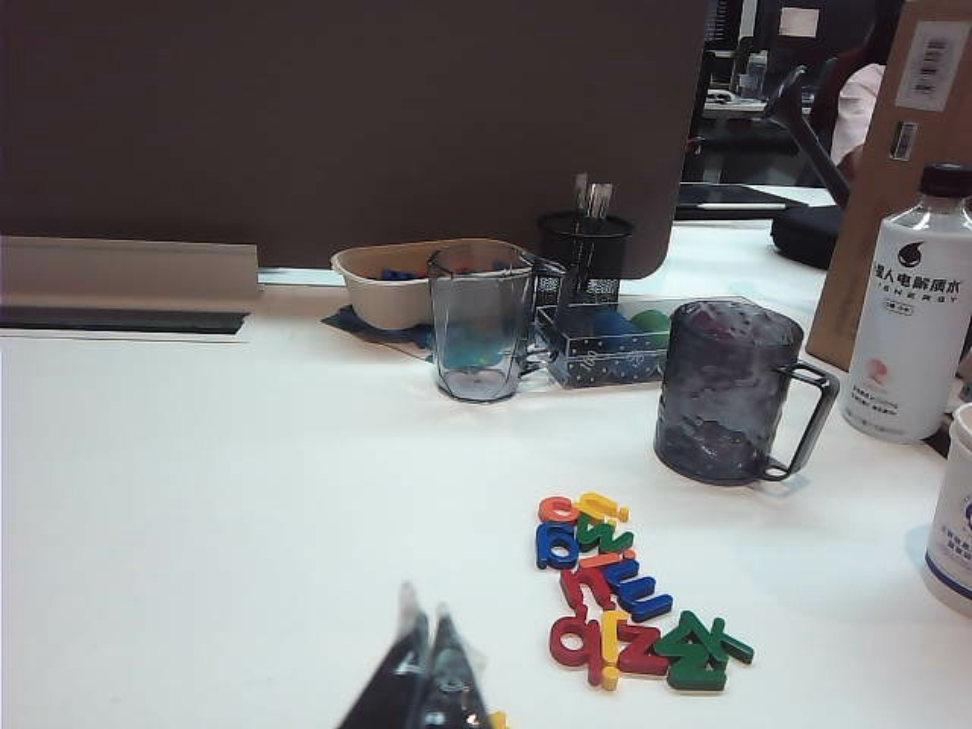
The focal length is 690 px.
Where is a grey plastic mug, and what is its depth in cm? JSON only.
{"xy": [729, 392], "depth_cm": 41.9}
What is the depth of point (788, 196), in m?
1.239
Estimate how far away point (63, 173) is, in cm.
66.7
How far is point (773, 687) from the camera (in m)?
0.302
